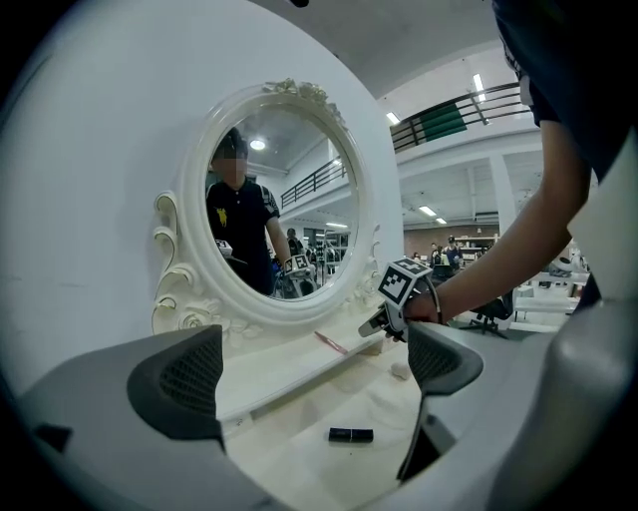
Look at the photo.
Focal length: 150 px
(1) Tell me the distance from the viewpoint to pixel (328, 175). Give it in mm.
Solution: 487 millimetres
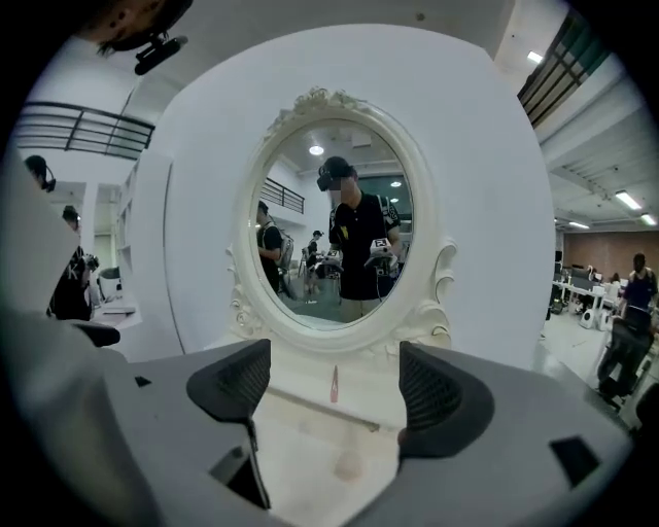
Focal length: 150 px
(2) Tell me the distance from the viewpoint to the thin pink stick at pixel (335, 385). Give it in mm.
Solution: 310 millimetres
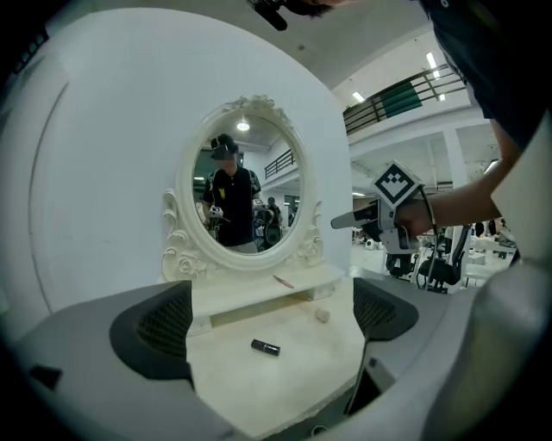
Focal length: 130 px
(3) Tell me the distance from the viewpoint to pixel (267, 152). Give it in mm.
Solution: 550 millimetres
